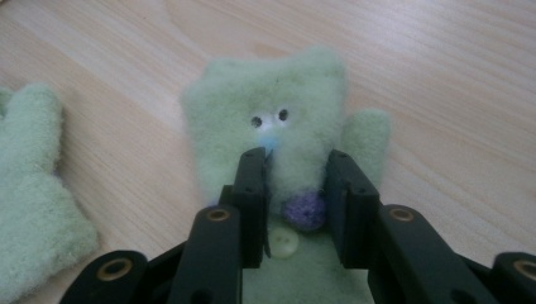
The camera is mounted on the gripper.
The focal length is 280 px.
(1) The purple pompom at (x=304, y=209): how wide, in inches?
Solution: About 0.5 in, judging by the image.
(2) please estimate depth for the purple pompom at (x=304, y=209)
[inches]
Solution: The depth is 3.2 in.
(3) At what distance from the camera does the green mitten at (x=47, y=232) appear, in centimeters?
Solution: Somewhere near 9.6 cm.
